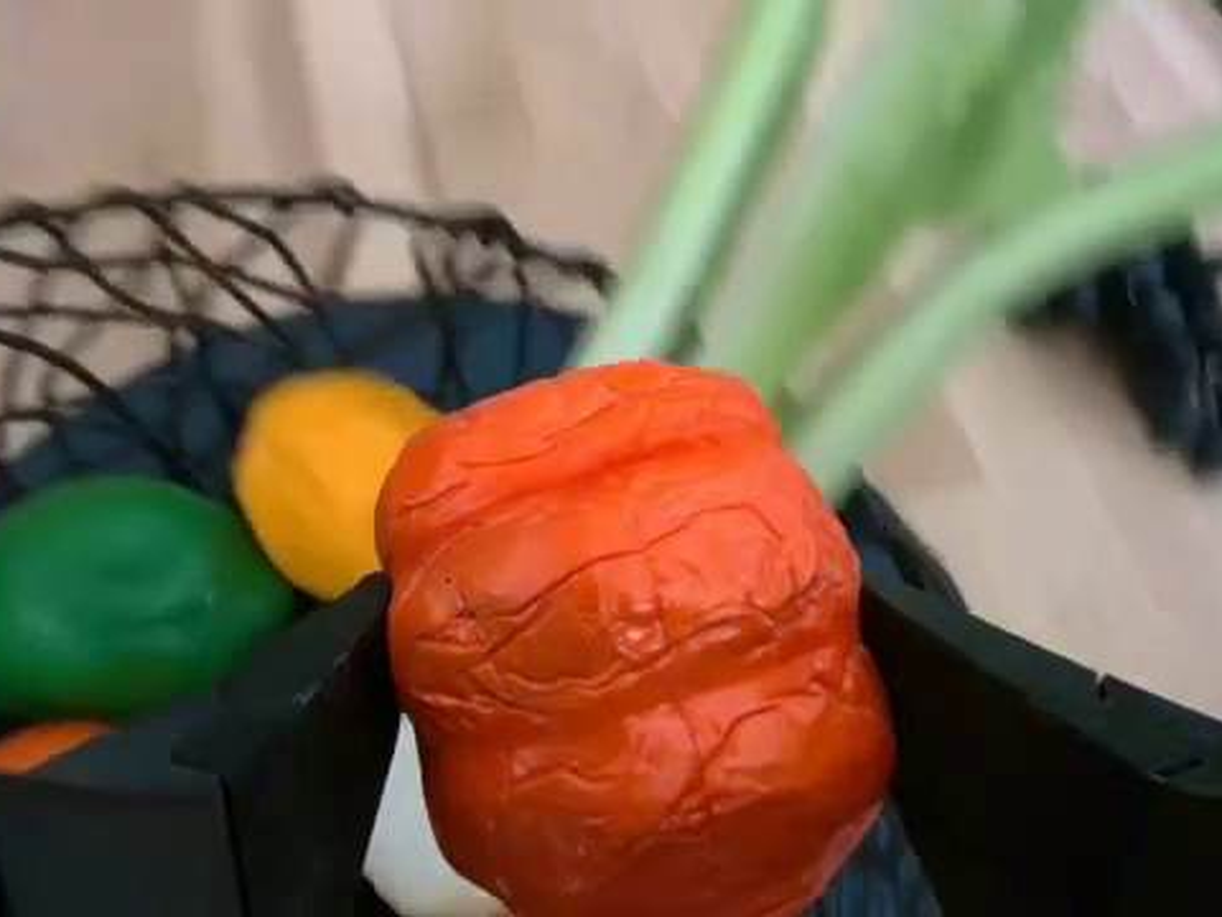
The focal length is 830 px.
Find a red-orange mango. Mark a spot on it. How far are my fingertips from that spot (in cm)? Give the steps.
Where the fingertips would meet: at (619, 605), depth ~ 10.9 cm
Red-orange mango: at (627, 612), depth ~ 8.1 cm
Forward = object depth - fingertip depth = 8.1 - 10.9 = -2.8 cm
Right of the fingertips ~ -0.2 cm
Down from the fingertips ~ -0.4 cm
Distance = sqrt(forward**2 + right**2 + down**2) = sqrt((-2.8)**2 + (-0.2)**2 + (-0.4)**2) = 2.8 cm
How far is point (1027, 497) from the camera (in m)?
0.318
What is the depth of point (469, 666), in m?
0.083
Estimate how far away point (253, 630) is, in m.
0.204
